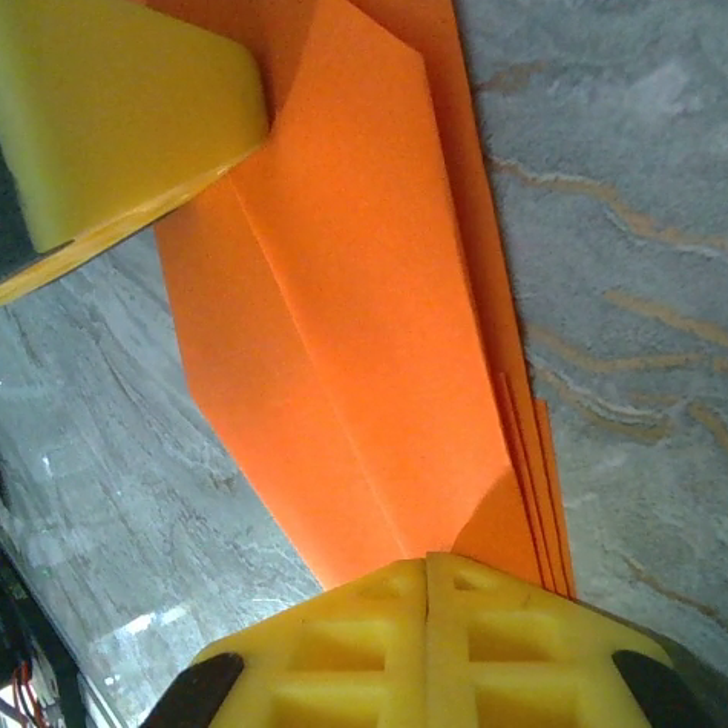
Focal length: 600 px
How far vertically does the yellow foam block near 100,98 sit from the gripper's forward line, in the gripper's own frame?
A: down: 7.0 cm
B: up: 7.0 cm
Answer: B
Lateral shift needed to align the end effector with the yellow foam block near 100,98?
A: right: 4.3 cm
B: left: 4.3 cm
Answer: B
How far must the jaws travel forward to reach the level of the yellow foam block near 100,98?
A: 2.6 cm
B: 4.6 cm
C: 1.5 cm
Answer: C
